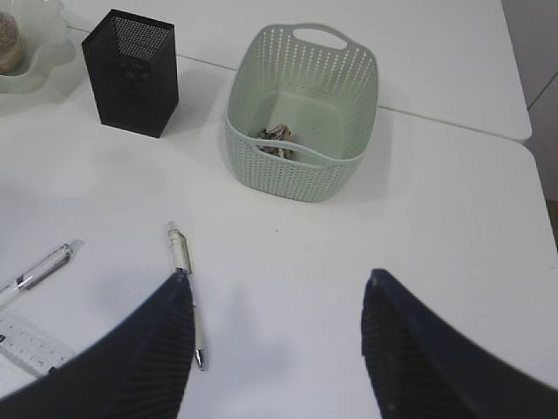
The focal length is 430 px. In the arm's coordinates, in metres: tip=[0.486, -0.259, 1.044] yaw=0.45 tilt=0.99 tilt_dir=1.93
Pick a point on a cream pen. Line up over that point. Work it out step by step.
Cream pen: pixel (180, 251)
Going straight down, the gripper lands at: (226, 399)
Gap right in the picture ≈ -0.051 m
Gap up in the picture ≈ 0.130 m
Picture right, in the arm's axes = (cos(yaw), sin(yaw)) = (cos(0.45), sin(0.45)) = (0.900, 0.435)
Picture up, in the arm's axes = (-sin(yaw), cos(yaw)) = (-0.435, 0.900)
Move = gap right × picture right + gap up × picture up = -0.051 × (0.900, 0.435) + 0.130 × (-0.435, 0.900) = (-0.102, 0.095) m
New position = tip + move = (0.486, -0.259) + (-0.102, 0.095) = (0.384, -0.164) m
Distance to move = √((-0.102)² + 0.095²) = 0.139 m
Lined up already (within 0.02 m)? 0.139 ≥ 0.02, so no
